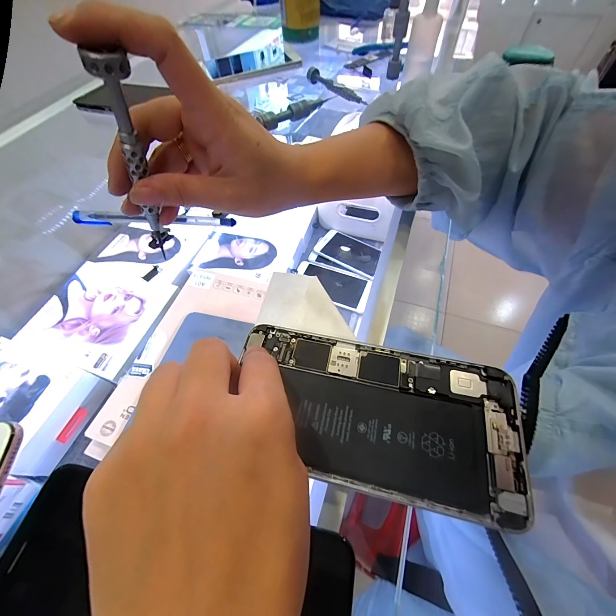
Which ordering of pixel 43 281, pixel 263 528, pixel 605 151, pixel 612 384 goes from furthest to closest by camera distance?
pixel 43 281 > pixel 605 151 > pixel 612 384 > pixel 263 528

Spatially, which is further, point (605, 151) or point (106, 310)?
point (106, 310)

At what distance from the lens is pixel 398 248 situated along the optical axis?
0.24m

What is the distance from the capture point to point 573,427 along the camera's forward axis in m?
0.15

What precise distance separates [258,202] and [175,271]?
0.39 m

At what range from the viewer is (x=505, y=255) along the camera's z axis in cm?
32.1

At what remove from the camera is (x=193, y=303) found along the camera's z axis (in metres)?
0.44

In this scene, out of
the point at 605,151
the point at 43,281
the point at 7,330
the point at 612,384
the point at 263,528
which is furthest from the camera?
the point at 43,281

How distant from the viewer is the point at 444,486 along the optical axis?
13.6 cm

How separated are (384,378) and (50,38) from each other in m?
2.23

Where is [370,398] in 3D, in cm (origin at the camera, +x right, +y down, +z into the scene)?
(3.5, 5.1, 16.1)

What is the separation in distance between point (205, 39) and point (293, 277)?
2.428 ft

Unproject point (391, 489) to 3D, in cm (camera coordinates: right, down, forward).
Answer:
(4.0, 8.7, 13.6)

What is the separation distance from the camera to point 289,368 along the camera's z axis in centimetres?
17.2

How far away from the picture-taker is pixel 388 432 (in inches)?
5.89

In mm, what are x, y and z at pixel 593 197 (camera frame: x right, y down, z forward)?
(199, -77, 197)

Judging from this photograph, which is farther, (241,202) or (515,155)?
(515,155)

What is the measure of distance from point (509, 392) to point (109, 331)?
522 mm

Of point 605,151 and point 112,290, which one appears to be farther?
point 112,290

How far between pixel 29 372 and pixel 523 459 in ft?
1.87

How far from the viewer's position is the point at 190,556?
3.04 inches

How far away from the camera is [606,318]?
17.5cm
